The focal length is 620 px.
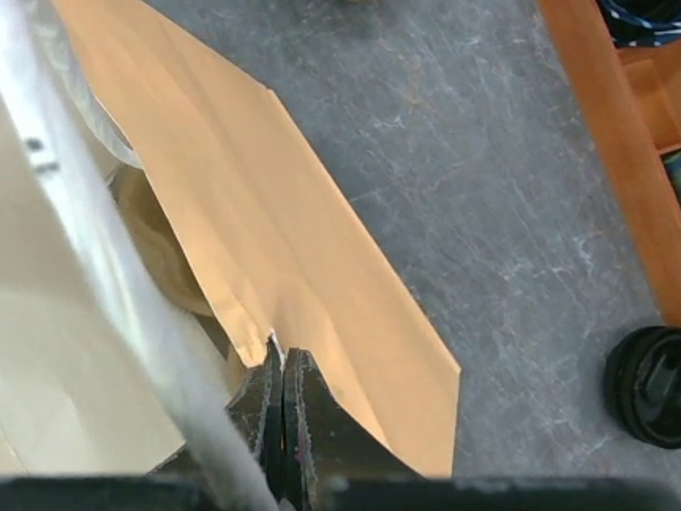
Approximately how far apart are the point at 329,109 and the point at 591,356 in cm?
27.8

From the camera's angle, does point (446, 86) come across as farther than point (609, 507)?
Yes

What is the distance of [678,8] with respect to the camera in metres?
0.49

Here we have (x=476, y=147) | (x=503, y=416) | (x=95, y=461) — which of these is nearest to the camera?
(x=95, y=461)

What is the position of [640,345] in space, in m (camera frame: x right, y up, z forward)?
(0.217, -0.066, 0.461)

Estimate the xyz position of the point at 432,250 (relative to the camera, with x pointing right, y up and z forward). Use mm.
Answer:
(67, 3, 467)

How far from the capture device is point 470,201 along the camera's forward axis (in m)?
0.48

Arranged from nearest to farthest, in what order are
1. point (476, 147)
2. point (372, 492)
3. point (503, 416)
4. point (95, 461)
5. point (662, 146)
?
point (372, 492) → point (95, 461) → point (503, 416) → point (476, 147) → point (662, 146)

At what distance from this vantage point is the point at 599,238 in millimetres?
515

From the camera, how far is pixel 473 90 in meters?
0.50

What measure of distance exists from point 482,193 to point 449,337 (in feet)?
0.38

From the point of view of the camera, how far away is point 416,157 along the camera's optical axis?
47.6 centimetres

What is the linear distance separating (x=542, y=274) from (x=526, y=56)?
7.14 inches

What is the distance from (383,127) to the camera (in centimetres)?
47.2

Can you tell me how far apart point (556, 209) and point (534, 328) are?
0.10 meters

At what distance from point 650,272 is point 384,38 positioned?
0.934ft

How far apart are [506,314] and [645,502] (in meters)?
0.46

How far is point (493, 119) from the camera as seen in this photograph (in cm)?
50.4

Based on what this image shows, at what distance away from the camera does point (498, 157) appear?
0.50 metres

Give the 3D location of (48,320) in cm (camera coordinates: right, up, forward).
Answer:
(-11.1, -2.5, 22.6)

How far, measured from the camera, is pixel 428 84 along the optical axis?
49.1cm

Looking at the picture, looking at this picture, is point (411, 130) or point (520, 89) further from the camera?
point (520, 89)

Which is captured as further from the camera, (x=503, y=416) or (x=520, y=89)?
(x=520, y=89)
